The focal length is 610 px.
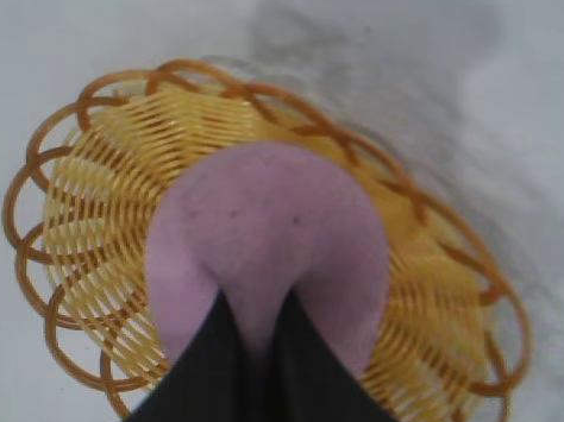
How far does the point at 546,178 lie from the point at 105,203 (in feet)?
0.492

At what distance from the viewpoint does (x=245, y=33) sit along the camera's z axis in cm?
21.2

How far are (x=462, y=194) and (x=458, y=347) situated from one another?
51mm

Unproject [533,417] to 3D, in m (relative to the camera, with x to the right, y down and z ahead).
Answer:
(0.088, 0.073, 0.225)

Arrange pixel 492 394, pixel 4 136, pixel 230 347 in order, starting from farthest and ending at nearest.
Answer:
pixel 4 136 > pixel 492 394 > pixel 230 347

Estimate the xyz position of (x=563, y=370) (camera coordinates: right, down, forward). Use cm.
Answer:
(9.6, 5.5, 21.9)

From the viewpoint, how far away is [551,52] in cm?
20.1

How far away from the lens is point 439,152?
21.0 cm

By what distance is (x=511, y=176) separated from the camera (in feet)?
0.683

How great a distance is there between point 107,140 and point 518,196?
139 millimetres

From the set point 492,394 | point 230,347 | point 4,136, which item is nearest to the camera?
point 230,347

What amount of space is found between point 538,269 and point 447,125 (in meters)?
0.058

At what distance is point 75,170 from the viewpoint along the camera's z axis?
0.204m

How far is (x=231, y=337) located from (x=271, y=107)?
0.102 metres

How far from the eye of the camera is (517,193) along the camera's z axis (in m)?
0.209

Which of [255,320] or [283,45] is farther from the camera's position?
[283,45]

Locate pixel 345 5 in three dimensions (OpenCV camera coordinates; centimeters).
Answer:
(2.2, -7.0, 20.6)

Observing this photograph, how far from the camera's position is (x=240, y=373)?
95 mm

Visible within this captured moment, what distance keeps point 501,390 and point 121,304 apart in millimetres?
127

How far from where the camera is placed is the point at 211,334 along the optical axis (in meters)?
0.101

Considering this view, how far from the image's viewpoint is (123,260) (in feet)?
0.714

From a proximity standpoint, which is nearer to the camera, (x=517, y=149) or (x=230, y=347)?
(x=230, y=347)

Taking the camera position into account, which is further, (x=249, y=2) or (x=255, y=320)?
(x=249, y=2)
